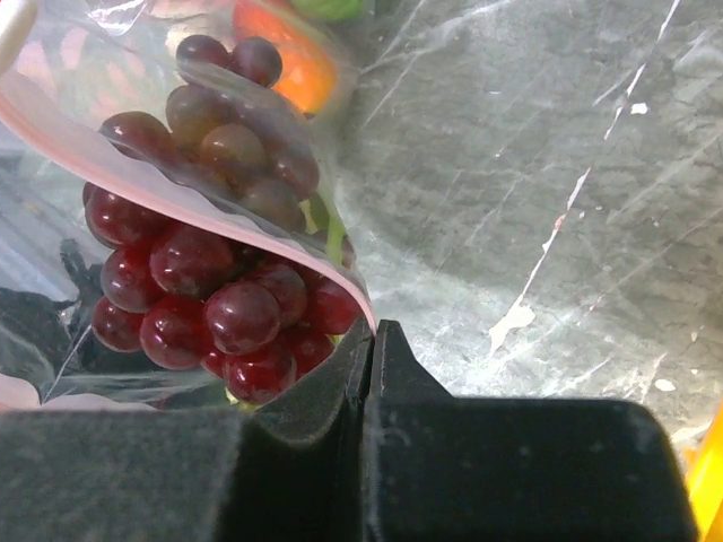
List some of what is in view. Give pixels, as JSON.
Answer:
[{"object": "zipper strip", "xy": [137, 169]}, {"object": "grapes", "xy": [215, 305]}]

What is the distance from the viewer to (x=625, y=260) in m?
0.245

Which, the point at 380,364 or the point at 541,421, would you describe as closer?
the point at 541,421

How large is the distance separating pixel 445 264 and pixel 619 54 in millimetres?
147

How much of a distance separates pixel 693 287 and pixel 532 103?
0.423 feet

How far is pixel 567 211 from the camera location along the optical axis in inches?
10.20

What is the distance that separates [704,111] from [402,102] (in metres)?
0.166

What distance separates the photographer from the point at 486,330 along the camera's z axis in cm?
28.2

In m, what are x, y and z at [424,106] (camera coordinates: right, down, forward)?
(0.039, -0.102, 0.301)

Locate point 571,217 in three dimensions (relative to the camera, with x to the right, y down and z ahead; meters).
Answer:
(0.114, -0.029, 0.258)

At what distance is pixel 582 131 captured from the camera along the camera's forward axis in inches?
10.05

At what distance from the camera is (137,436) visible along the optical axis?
0.034 m

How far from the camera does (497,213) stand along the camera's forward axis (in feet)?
0.913

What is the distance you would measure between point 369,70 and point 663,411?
0.866 ft

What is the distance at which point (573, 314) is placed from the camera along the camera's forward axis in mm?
258

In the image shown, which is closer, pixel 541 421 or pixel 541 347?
pixel 541 421

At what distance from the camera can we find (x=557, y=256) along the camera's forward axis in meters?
0.262
